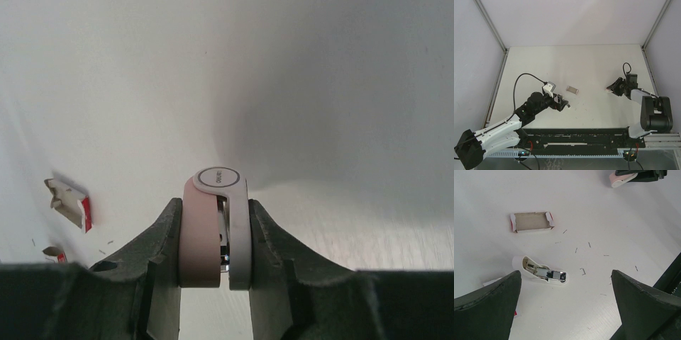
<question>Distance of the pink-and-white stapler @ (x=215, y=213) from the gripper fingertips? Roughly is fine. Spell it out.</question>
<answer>Twenty-five millimetres.</answer>
